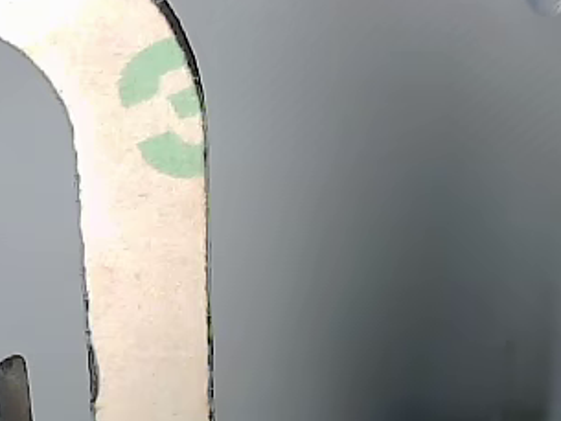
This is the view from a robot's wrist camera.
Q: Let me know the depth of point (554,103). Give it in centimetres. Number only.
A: 16
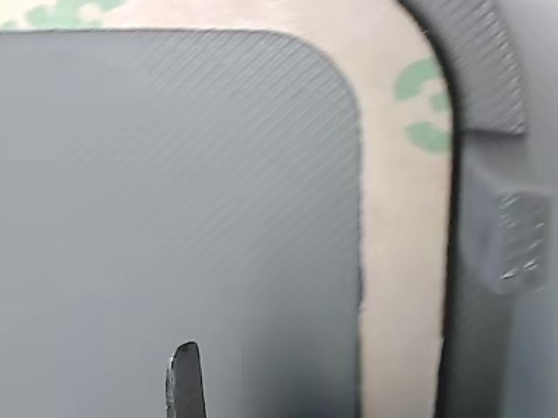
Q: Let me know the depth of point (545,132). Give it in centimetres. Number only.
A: 16
